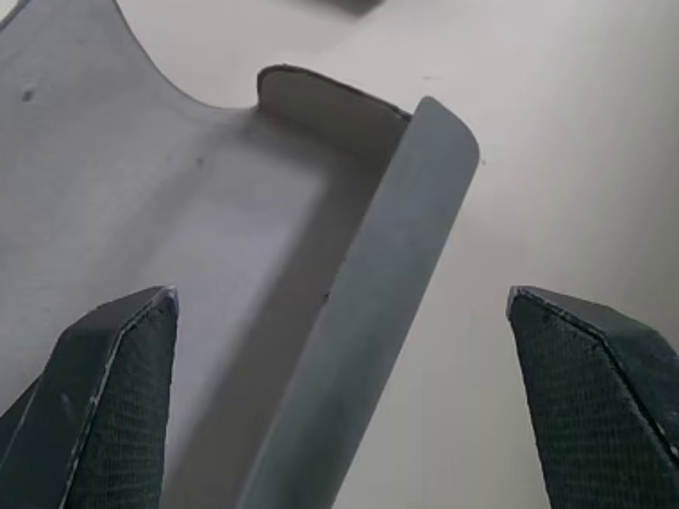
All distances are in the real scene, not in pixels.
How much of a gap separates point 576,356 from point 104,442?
53 mm

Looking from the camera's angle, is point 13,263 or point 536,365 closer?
point 536,365

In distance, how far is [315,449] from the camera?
11.9 centimetres

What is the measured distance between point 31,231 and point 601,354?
0.442 feet

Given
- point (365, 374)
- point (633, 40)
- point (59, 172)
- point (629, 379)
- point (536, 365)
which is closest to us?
point (629, 379)

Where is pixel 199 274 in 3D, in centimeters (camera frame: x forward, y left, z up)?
(16.6, 3.3, -0.5)

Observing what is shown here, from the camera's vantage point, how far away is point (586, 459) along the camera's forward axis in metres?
0.081

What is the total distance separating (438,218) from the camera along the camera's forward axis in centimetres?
15.4

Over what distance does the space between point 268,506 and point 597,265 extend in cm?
10.2

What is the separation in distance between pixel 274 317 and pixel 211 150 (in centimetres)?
5.1

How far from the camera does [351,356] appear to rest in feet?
0.422

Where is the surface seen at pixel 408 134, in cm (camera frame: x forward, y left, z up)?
(15.2, -1.4, 2.6)

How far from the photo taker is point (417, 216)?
0.148 metres

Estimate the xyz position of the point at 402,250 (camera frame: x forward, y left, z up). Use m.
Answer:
(0.143, -0.012, 0.001)

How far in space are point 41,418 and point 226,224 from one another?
4.36 inches

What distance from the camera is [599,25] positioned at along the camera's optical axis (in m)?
0.218

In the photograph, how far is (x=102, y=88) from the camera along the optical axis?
7.21 inches

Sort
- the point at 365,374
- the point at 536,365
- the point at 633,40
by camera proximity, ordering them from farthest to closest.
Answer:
1. the point at 633,40
2. the point at 365,374
3. the point at 536,365

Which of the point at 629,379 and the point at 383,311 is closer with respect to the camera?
the point at 629,379

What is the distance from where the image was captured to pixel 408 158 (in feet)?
0.490

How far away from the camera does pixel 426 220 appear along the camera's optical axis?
0.150 metres

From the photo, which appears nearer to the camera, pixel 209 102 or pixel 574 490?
pixel 574 490
